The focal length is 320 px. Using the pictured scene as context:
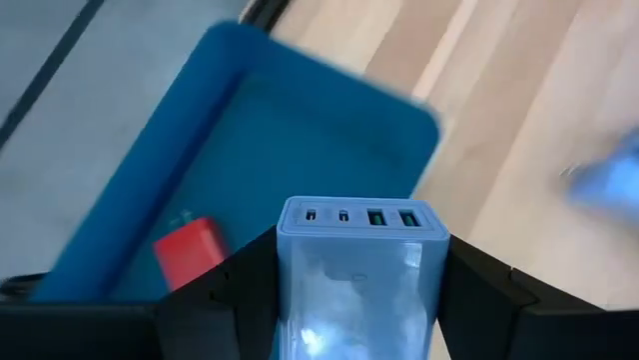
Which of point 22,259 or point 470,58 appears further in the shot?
point 22,259

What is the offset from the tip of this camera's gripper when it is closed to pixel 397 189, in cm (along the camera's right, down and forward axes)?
(5.4, -1.4, 16.4)

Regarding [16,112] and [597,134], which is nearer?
[597,134]

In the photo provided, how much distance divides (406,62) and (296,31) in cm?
11.0

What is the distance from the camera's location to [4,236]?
1.18 metres

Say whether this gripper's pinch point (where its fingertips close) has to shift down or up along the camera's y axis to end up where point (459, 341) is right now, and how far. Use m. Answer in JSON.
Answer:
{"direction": "down", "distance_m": 0.020}

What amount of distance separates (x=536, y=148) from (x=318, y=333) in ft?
0.88

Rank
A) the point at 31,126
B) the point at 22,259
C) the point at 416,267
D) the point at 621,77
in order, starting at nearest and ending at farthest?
the point at 416,267
the point at 621,77
the point at 22,259
the point at 31,126

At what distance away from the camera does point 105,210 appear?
231 millimetres

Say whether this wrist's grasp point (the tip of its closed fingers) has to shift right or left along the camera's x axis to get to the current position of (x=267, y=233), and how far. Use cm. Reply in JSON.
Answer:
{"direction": "left", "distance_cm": 2.7}

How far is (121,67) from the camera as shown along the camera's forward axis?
1286mm

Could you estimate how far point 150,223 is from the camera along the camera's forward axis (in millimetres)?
280

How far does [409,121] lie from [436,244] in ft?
0.54

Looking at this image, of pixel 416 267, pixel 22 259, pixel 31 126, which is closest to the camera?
pixel 416 267

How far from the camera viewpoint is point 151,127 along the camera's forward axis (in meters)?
0.23

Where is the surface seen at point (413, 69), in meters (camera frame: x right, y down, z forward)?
(0.084, -0.104, 0.294)

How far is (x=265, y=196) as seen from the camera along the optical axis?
0.922 feet

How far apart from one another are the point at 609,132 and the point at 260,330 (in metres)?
0.33

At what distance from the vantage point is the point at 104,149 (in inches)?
47.92

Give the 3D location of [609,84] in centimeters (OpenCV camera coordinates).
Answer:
(24.9, -8.6, 27.7)

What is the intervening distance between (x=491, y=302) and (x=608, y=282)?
0.26 meters

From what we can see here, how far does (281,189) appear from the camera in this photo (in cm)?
28.1

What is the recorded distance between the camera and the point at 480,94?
28.4 centimetres

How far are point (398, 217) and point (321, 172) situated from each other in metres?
0.19

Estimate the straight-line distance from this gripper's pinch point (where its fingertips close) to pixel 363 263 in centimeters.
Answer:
2.8

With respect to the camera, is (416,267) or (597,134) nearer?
(416,267)

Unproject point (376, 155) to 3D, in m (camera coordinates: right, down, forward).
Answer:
(0.047, -0.024, 0.281)
